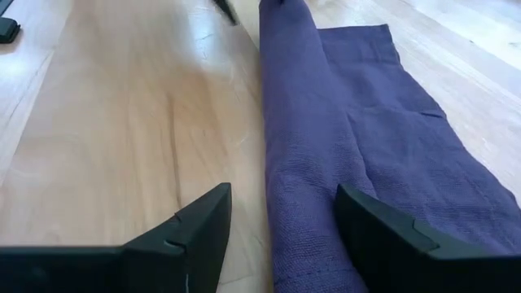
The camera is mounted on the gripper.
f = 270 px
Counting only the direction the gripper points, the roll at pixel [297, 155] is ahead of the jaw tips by 1.4 cm.
